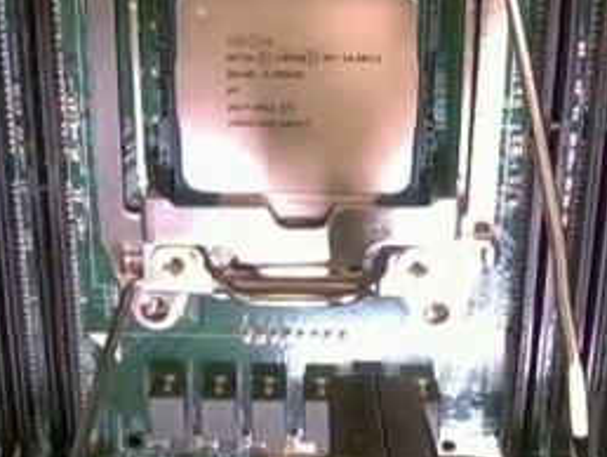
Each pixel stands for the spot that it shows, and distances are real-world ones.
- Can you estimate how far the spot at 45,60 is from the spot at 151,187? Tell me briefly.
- Best guess: 3.0 cm.
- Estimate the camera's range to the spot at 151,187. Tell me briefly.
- Roughly 17.3 cm from the viewpoint.
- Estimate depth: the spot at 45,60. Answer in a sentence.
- I'd say 16.6 cm.
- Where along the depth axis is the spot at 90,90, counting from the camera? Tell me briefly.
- Somewhere near 17.1 cm.
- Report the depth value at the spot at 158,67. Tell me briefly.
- Roughly 16.5 cm.
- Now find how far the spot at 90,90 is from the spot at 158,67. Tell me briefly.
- Close to 1.5 cm.
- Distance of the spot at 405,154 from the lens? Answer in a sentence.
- The depth is 16.8 cm.
